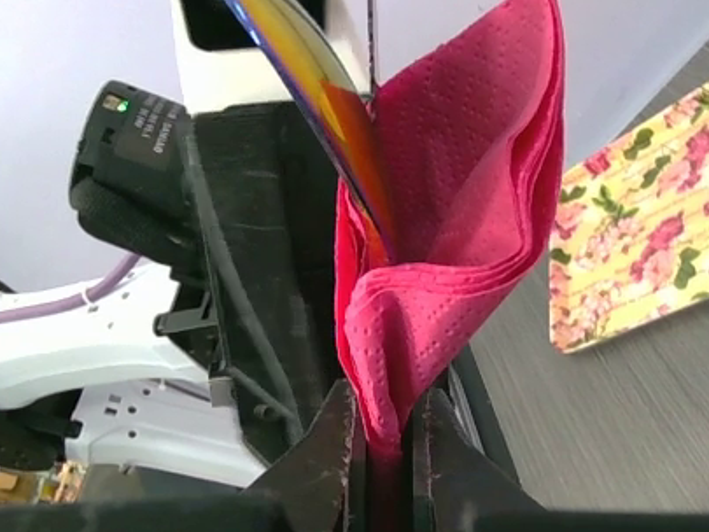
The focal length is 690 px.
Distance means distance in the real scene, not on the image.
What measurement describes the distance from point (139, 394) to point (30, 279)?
1.079 ft

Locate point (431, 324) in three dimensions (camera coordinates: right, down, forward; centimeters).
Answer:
(1.2, 0.9, 10.7)

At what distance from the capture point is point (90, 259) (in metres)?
0.758

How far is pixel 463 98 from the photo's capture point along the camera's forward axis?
11.6cm

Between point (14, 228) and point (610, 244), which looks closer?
point (610, 244)

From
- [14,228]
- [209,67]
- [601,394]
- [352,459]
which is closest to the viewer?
[352,459]

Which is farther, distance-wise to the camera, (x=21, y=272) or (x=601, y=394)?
(x=21, y=272)

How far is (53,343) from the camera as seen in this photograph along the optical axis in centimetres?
39.8

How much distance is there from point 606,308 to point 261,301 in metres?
0.460

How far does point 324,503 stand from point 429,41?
65.6cm

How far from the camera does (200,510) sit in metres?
0.037

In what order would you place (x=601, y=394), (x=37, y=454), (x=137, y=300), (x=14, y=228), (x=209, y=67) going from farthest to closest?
(x=14, y=228), (x=601, y=394), (x=37, y=454), (x=137, y=300), (x=209, y=67)

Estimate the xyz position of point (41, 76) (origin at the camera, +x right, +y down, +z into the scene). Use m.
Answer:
(-0.279, -0.169, 0.648)

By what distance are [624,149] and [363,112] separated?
0.597 meters

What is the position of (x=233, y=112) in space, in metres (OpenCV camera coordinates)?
(-0.034, -0.043, 0.200)

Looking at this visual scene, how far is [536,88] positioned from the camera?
0.109 metres

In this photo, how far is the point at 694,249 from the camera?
520mm

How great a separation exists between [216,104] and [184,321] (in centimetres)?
15.0

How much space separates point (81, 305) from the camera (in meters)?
0.403

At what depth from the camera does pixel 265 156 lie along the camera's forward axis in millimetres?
196

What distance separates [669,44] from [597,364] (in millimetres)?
365

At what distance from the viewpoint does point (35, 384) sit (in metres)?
0.430

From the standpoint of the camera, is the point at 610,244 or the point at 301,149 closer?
the point at 301,149
